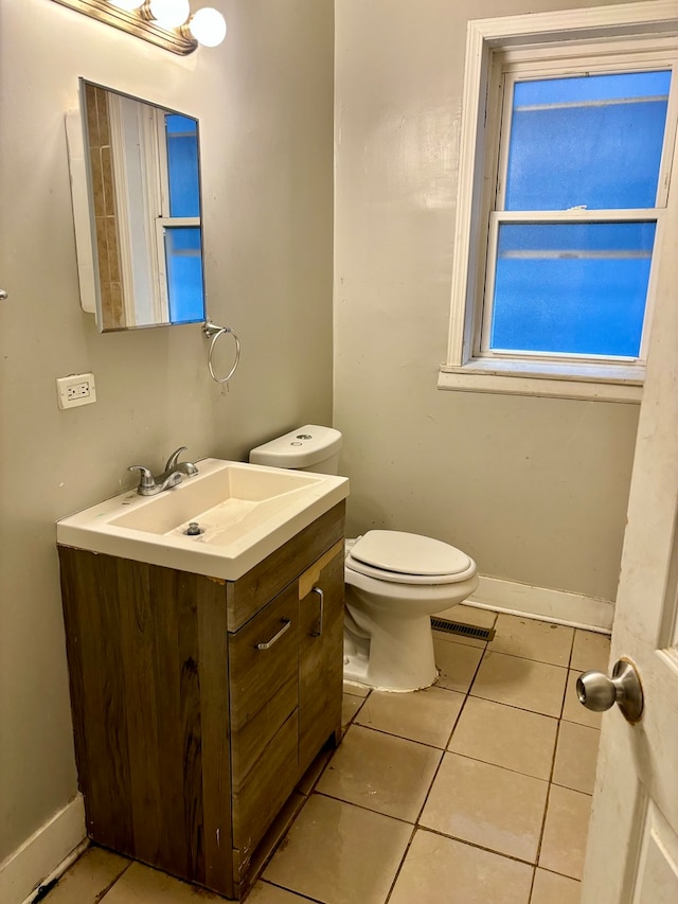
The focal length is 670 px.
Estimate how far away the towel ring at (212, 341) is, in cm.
195.9
